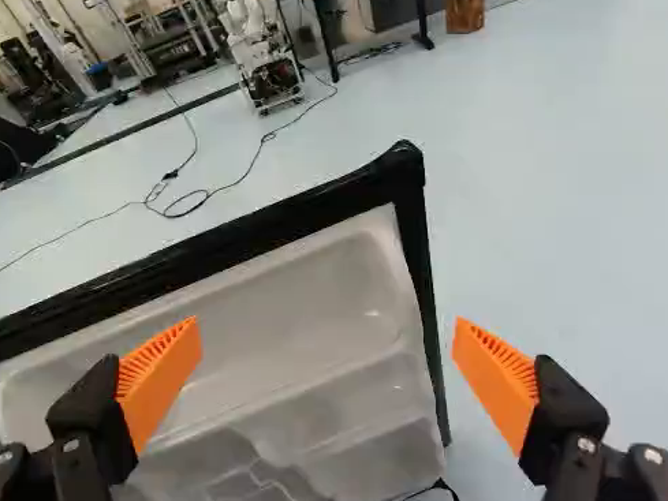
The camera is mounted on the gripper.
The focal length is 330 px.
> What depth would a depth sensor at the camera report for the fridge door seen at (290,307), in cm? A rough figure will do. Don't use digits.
Thirty-four centimetres
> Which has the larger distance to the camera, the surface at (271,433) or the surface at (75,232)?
The surface at (75,232)
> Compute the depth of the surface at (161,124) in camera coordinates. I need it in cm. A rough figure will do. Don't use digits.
Three hundred sixty centimetres
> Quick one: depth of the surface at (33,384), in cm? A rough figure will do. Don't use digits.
Twenty-eight centimetres
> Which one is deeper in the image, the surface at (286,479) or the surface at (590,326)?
The surface at (590,326)
